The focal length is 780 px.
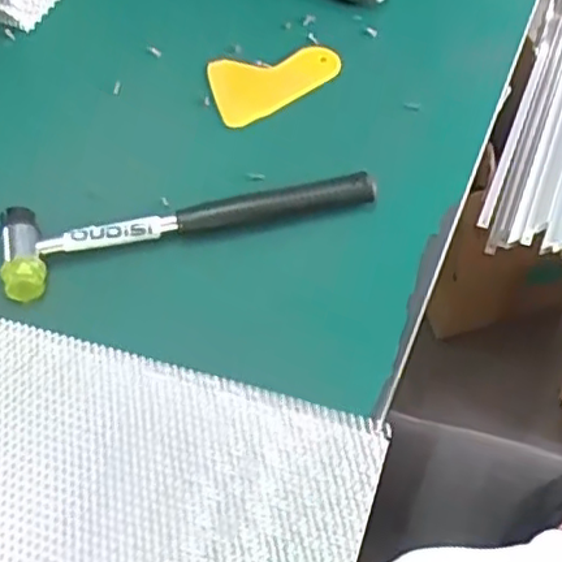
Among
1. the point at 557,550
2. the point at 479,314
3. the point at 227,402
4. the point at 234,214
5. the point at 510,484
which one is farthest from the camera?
the point at 479,314

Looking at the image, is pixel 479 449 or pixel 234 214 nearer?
pixel 234 214

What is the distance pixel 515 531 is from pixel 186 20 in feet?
1.534

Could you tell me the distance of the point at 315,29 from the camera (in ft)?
2.077

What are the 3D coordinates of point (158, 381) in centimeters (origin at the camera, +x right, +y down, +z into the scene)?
(-7.0, 5.8, 44.5)

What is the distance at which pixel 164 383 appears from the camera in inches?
17.51

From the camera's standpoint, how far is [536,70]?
0.928 meters

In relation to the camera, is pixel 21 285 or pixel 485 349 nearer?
pixel 21 285

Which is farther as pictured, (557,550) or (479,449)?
(479,449)

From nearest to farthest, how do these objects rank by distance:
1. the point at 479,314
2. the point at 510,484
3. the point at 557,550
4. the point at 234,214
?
the point at 557,550 < the point at 234,214 < the point at 510,484 < the point at 479,314

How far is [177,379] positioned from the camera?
446 mm

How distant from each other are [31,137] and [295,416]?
1.035ft

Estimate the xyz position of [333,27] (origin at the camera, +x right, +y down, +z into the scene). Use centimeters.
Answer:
(4.2, -20.3, 63.3)

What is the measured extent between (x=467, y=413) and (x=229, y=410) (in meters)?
0.942

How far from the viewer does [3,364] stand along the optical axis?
457mm

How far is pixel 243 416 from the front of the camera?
0.432m

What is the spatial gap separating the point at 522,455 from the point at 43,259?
389 mm

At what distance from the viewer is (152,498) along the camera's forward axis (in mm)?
412

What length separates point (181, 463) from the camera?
16.60 inches

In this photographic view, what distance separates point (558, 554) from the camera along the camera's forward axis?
39.1 centimetres

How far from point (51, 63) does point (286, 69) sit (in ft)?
0.602

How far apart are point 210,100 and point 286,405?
26.4 cm

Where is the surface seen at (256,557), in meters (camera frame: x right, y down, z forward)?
(-0.012, 0.143, 0.397)
